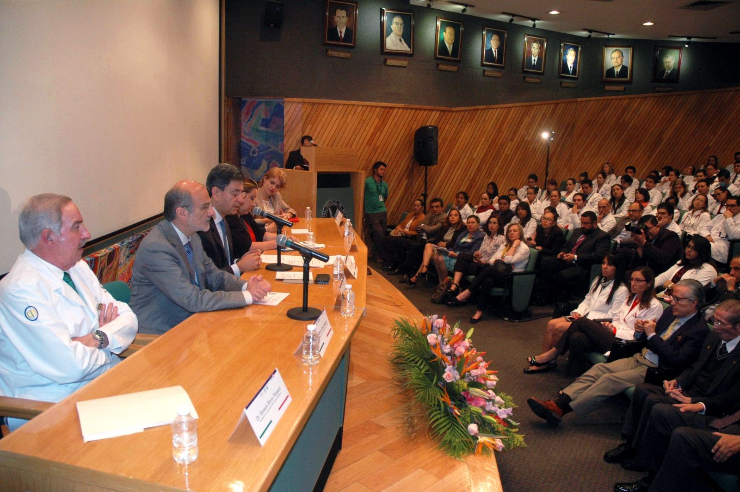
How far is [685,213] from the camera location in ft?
23.6

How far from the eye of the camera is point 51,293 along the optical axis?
1.94m

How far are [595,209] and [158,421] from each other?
8120mm

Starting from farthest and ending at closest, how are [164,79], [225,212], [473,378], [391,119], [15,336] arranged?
[391,119] → [164,79] → [225,212] → [473,378] → [15,336]

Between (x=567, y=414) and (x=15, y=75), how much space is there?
3.79 m

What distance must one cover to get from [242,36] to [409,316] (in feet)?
19.6

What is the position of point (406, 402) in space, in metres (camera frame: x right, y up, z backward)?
(0.21, -0.91, -3.06)

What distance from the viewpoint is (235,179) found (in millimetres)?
3262

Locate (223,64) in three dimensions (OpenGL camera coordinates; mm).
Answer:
(-1879, 2317, -6750)

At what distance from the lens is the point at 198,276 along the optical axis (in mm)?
2758

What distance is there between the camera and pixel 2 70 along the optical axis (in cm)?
228

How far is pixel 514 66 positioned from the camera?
10.8m

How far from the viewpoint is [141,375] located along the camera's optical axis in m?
1.71

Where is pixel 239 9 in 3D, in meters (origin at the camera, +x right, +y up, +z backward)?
(-2.03, 3.66, -8.19)

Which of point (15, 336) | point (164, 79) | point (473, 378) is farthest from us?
point (164, 79)

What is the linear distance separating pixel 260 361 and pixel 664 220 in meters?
5.39

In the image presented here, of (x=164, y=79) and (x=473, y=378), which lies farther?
(x=164, y=79)

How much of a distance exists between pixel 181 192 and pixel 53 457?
1.52 metres

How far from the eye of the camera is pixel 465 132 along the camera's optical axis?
957 centimetres

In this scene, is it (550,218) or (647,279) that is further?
(550,218)

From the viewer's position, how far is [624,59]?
1162 centimetres

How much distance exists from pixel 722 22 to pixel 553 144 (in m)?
3.95

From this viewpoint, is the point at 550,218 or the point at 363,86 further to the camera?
the point at 363,86
